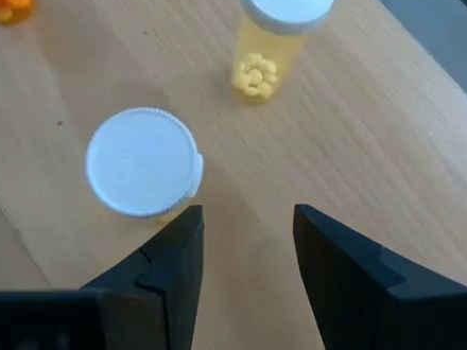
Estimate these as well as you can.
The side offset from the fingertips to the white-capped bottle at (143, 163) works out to 2.9 cm to the left.
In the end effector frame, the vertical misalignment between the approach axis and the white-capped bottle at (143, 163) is 2.6 cm up.
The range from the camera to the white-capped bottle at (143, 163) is 8.3 cm.
